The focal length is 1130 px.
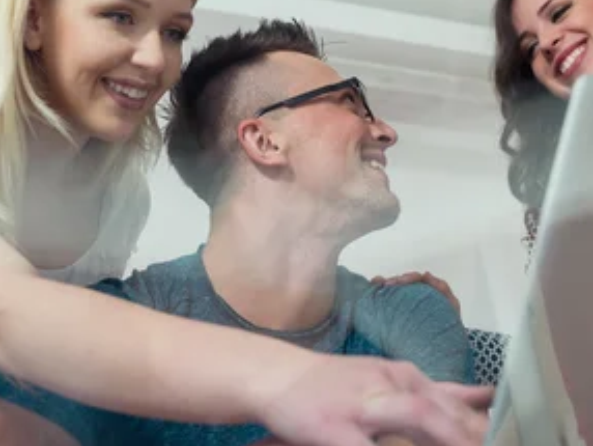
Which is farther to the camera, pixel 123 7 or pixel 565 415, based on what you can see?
pixel 123 7

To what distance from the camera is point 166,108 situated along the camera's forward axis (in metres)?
0.62

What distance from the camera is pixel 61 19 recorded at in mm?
598

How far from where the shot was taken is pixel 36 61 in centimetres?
60

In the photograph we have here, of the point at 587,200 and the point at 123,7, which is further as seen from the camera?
the point at 123,7

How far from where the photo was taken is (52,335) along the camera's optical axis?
52 cm

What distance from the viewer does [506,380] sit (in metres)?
0.49

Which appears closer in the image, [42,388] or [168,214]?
[42,388]

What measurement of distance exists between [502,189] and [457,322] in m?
0.12

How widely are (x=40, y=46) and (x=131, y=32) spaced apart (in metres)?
0.05

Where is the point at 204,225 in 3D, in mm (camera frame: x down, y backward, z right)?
(1, -587, -48)

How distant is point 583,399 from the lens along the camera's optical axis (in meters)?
0.50

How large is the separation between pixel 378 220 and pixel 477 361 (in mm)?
92

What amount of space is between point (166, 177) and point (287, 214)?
0.08 meters

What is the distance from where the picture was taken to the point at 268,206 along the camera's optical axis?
22.4 inches

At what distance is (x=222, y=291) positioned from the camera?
0.55 meters

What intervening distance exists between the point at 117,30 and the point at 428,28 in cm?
24

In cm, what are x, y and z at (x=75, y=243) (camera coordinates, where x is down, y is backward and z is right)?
(1, -59, -11)

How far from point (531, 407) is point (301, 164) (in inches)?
6.8

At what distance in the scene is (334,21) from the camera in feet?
2.43

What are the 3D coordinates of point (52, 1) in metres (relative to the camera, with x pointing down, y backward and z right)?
(-0.12, -0.61, -0.13)
